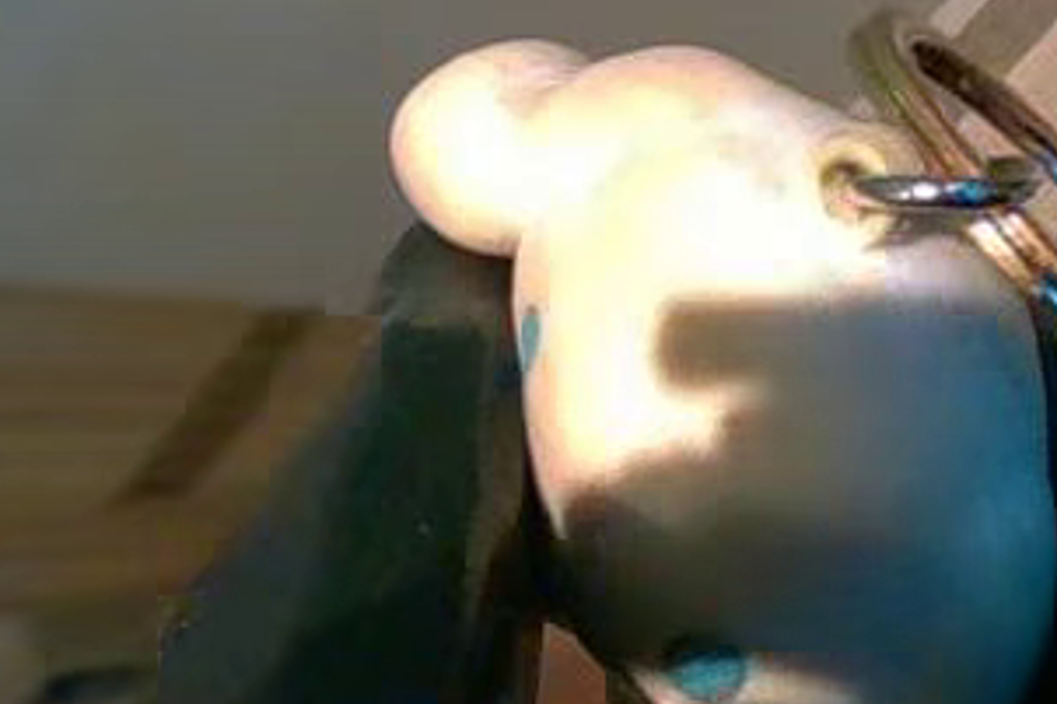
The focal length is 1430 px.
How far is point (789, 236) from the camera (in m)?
0.070
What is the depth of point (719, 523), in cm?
6.5
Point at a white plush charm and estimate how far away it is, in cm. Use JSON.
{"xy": [789, 453], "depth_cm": 6.5}
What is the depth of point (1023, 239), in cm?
7.8
